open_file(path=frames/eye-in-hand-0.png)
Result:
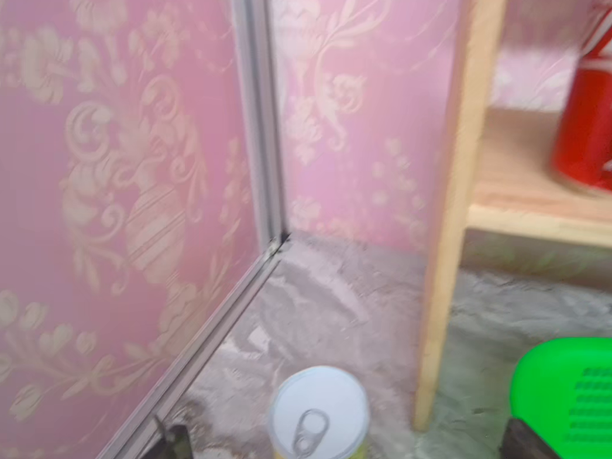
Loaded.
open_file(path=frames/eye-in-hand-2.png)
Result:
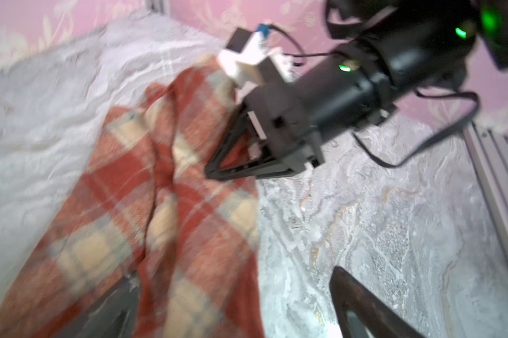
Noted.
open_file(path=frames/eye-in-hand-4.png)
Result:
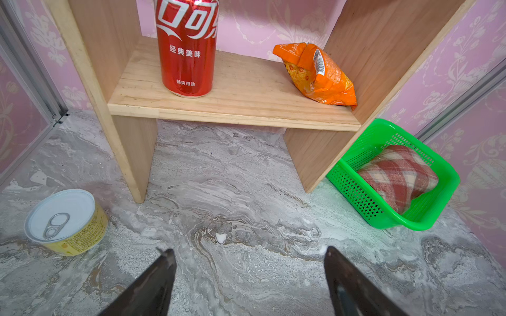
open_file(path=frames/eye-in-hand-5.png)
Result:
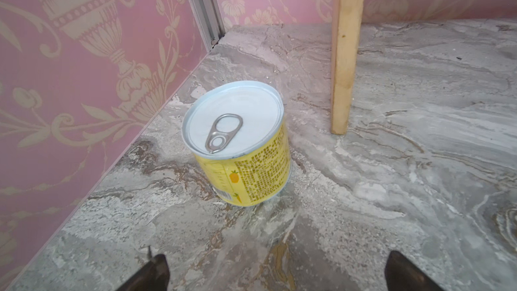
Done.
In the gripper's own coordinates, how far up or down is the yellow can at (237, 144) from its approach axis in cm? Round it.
Go 2 centimeters up.
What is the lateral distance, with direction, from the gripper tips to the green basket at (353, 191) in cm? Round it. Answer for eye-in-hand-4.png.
Roughly 26 centimeters to the right for the green basket at (353, 191).
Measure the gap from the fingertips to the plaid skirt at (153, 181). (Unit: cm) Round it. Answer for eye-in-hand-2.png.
Looks like 16 centimeters.
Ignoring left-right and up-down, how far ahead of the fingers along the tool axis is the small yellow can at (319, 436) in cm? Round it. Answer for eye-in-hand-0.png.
About 12 centimeters.
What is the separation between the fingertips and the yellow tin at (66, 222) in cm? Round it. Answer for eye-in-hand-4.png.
roughly 30 centimeters
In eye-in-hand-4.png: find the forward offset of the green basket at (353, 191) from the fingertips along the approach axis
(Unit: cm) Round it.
It's 30 centimeters.
